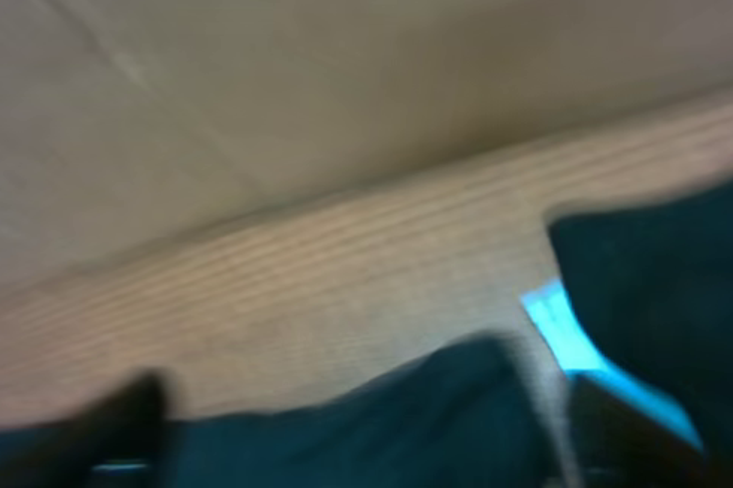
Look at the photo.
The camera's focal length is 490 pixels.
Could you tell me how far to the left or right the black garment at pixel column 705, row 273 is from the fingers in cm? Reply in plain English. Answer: Probably 14.4 cm right.
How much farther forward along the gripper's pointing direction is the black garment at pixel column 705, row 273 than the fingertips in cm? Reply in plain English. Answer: The black garment at pixel column 705, row 273: 10.5 cm.
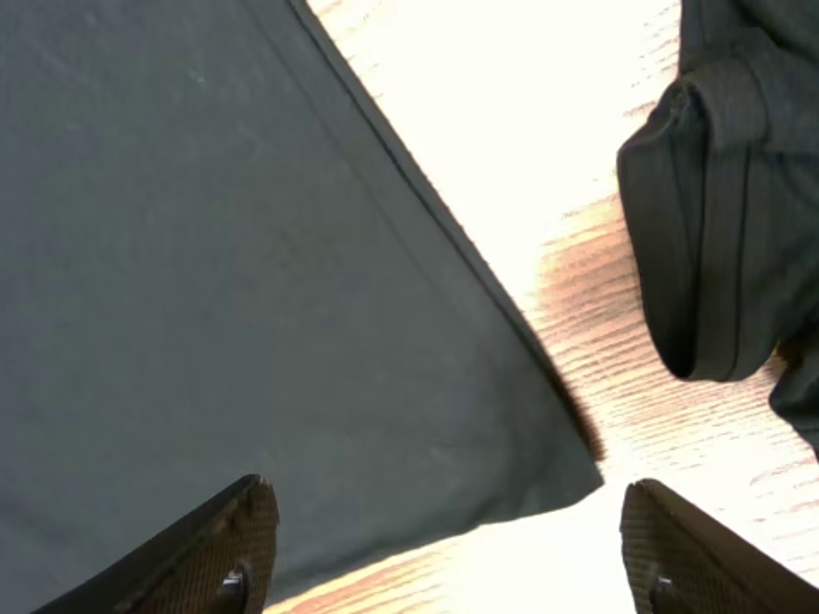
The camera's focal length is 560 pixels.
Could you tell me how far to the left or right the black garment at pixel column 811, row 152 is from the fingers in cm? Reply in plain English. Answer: Probably 11.3 cm right.
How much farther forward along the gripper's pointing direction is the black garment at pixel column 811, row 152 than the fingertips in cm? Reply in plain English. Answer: The black garment at pixel column 811, row 152: 10.5 cm.
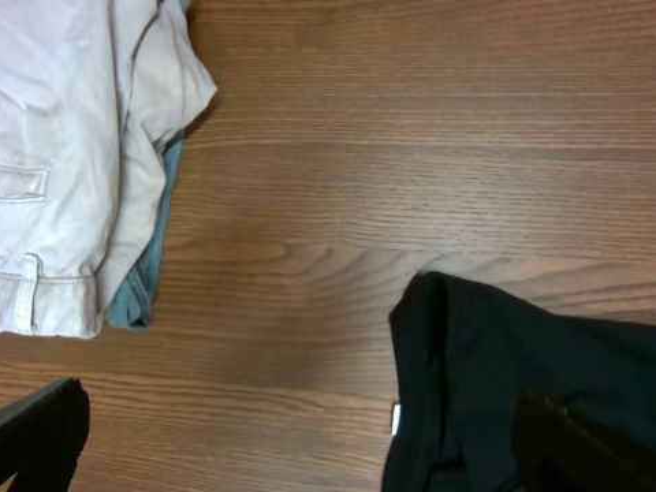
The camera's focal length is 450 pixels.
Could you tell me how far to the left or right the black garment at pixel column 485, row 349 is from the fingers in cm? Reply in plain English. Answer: Probably 14.6 cm right.
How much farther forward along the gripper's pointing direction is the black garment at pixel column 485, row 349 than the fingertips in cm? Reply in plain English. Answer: The black garment at pixel column 485, row 349: 21.1 cm.
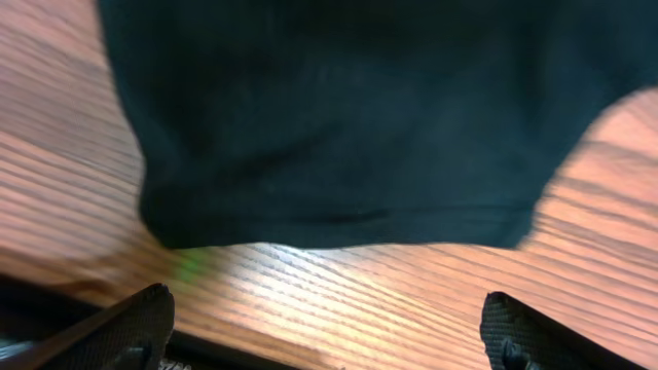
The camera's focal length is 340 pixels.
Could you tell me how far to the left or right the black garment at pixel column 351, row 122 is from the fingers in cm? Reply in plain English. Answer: Probably 0.8 cm right.
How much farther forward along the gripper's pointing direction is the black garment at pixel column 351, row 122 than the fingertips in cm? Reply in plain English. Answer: The black garment at pixel column 351, row 122: 4.4 cm.
